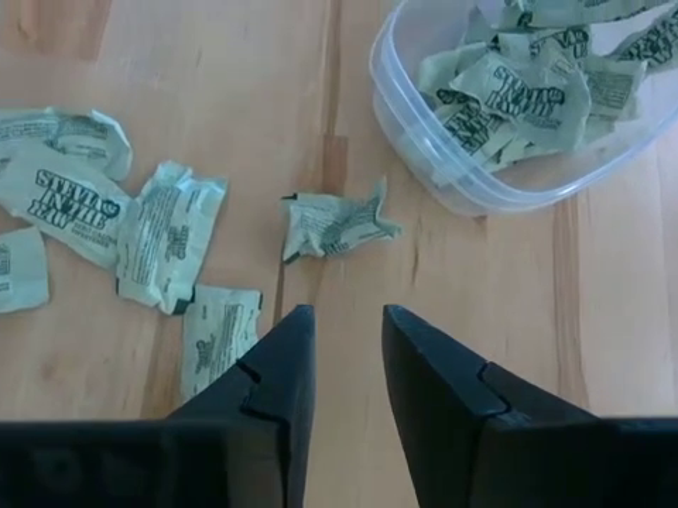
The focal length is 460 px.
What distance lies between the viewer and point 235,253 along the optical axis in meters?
0.180

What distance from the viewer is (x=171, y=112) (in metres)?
0.187

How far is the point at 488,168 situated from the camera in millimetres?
202

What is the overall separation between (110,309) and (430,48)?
176 millimetres

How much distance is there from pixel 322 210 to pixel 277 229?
0.066 feet

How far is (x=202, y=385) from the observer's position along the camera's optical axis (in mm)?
160

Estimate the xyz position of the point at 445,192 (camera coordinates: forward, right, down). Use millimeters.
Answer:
(186, 42, -25)

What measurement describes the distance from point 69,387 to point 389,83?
156 millimetres

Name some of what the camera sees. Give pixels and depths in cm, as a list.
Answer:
- loose packets (170,232): 16.8 cm
- bin (431,155): 16.1 cm

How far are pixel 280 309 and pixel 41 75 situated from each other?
0.448ft

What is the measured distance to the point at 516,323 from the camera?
0.197m

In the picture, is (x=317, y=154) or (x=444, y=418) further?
(x=317, y=154)

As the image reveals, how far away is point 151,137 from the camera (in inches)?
7.21

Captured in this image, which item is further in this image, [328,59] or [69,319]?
[328,59]

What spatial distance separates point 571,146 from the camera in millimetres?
184

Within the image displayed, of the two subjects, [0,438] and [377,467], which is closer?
[0,438]

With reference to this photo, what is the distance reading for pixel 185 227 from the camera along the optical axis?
16.9cm

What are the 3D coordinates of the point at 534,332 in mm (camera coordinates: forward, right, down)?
(197, 82, 33)
